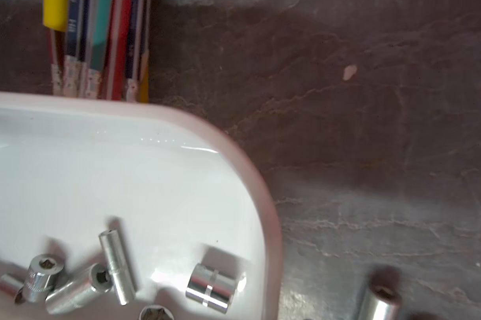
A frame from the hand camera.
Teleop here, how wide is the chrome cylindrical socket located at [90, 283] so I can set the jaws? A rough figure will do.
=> 20 millimetres
